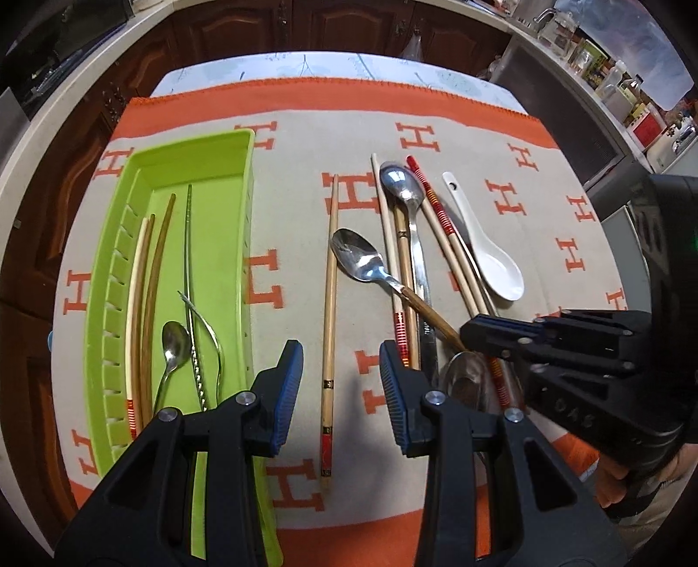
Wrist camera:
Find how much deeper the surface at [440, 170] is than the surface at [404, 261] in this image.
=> by 5 cm
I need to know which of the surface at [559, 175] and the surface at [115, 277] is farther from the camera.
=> The surface at [559, 175] is the more distant one.
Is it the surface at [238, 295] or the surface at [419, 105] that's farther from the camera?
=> The more distant is the surface at [419, 105].
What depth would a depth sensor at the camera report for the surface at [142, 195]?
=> 18 cm or so.
